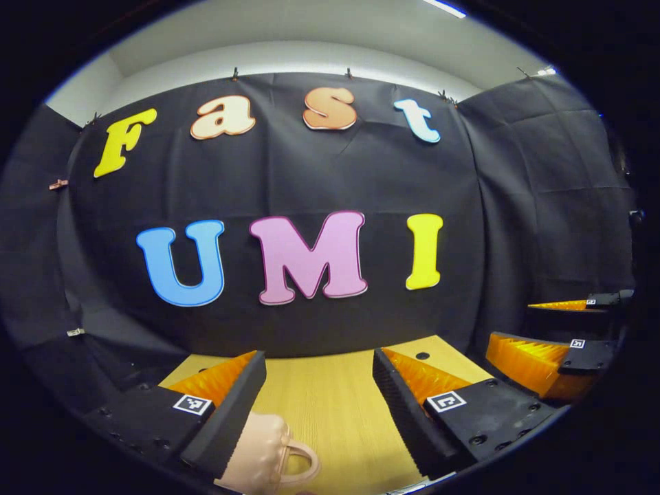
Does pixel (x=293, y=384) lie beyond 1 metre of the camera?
No
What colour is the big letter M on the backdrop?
Pinkish purple
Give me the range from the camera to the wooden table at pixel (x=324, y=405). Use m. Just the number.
0.469
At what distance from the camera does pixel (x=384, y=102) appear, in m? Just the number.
0.695
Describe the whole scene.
A fisheye view shows a gripper's two fingers over a light wooden table, with a pale handled object between them. Behind the table hangs a black cloth backdrop with large colourful letters spelling "Fast UMI". More black and orange gripper parts can be seen at the right.
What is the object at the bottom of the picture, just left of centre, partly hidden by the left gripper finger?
It is a pale pinkish-beige container with a looped handle, perhaps a cup or small basket.
